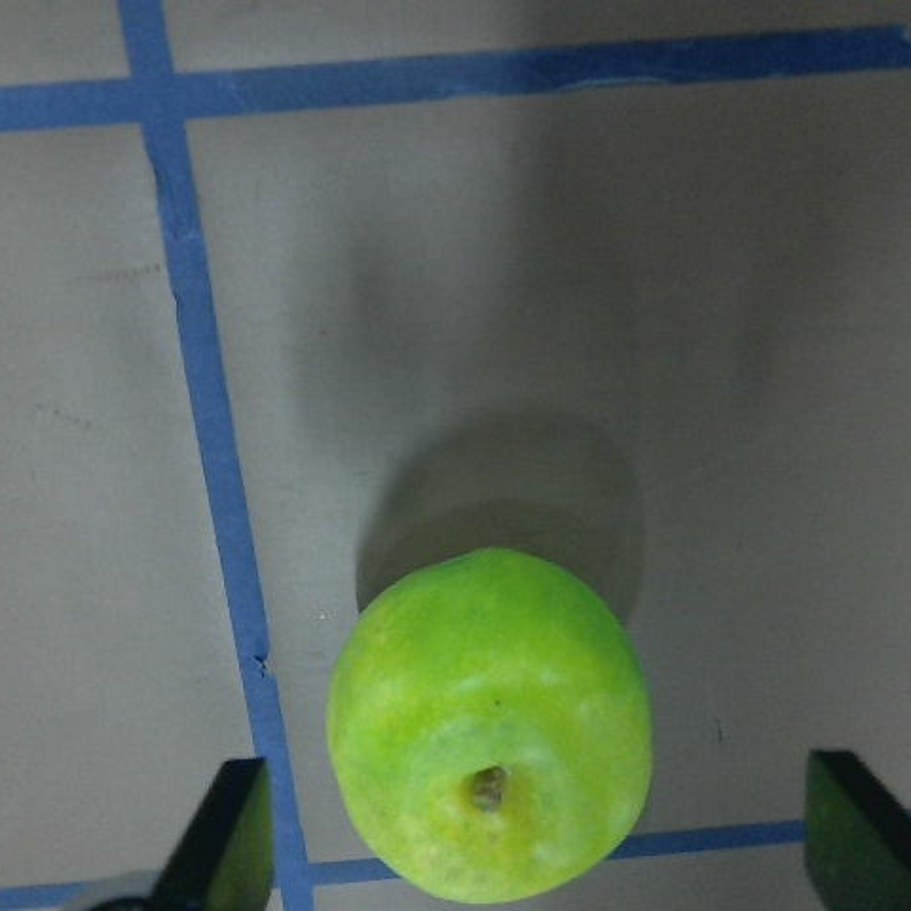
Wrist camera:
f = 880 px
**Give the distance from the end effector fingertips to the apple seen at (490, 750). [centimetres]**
4 centimeters

